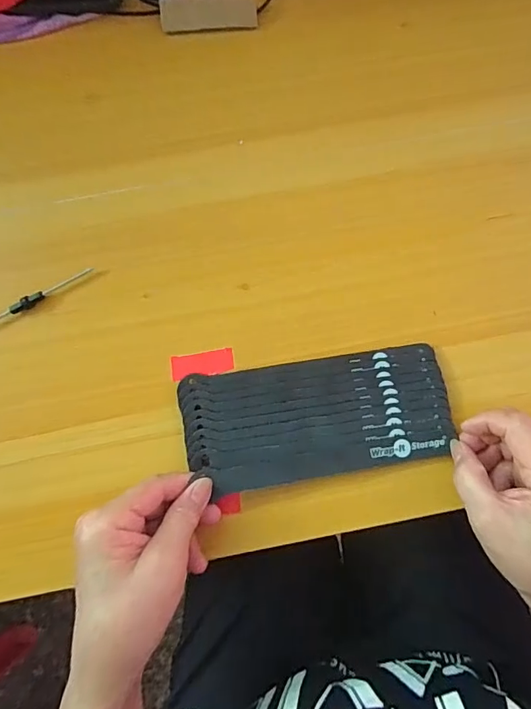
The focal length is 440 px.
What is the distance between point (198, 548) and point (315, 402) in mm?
128

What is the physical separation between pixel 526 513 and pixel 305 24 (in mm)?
423

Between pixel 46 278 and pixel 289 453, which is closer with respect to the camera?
pixel 289 453

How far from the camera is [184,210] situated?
0.378 metres

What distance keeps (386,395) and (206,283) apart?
6.69 inches

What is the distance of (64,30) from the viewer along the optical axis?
0.386 metres

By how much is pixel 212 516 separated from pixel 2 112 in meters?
0.385

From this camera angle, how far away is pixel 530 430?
26.5 cm

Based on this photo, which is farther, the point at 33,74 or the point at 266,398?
the point at 33,74

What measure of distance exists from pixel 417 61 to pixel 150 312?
1.041 ft

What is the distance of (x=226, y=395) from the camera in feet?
1.165

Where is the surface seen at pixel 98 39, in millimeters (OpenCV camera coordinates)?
(-150, -287, 383)

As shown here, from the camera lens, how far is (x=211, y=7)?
360 mm

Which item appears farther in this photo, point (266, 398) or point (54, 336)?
point (54, 336)

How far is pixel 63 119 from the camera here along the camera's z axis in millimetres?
392

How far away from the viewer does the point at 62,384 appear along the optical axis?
39.1 centimetres

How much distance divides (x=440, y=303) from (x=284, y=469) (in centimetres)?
17.6

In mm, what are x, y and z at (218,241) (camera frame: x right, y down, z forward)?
(-37, -97, 369)

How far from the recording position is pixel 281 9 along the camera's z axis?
35.8cm

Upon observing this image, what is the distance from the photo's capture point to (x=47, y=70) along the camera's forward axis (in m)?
0.390

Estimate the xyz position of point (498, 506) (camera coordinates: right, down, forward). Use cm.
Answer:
(14.6, 9.2, 27.5)
